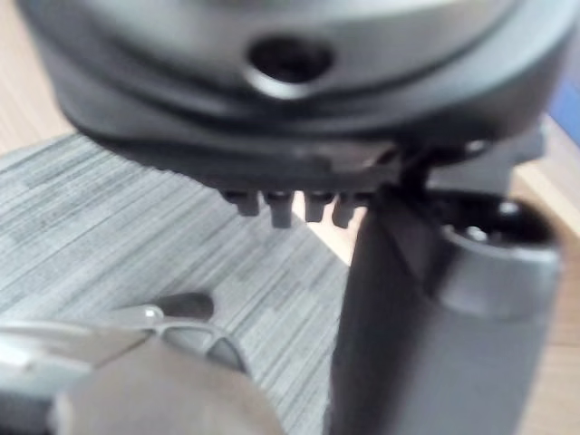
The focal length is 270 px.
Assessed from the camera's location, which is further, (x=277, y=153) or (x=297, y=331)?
(x=297, y=331)

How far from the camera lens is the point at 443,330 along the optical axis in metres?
0.047

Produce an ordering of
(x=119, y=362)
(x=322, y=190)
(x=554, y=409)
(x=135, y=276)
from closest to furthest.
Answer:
1. (x=322, y=190)
2. (x=119, y=362)
3. (x=554, y=409)
4. (x=135, y=276)

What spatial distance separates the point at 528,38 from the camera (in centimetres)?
4.7

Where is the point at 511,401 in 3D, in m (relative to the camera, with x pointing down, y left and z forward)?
(0.031, -0.039, 0.050)

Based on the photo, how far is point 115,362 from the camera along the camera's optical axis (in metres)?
0.125

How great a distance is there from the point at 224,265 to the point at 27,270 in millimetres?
317

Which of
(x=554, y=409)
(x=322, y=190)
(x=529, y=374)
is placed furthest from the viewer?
(x=554, y=409)

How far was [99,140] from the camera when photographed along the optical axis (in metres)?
0.064

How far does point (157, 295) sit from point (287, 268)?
10.40 inches

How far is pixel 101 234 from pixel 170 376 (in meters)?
0.475

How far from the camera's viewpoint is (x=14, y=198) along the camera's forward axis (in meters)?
0.463

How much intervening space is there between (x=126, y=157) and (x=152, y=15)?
0.106 ft

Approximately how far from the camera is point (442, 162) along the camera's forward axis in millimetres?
57

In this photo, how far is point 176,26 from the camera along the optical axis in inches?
1.91

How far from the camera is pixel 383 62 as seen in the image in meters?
0.048

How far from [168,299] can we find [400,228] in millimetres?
543

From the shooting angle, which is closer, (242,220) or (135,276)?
(135,276)

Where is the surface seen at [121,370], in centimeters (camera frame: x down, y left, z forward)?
(5.8, 7.8, 11.6)

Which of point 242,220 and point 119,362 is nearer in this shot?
point 119,362

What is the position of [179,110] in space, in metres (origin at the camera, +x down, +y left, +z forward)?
(-0.025, 0.025, 0.054)

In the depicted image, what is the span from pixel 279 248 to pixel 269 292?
0.101 metres

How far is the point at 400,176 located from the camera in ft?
0.202
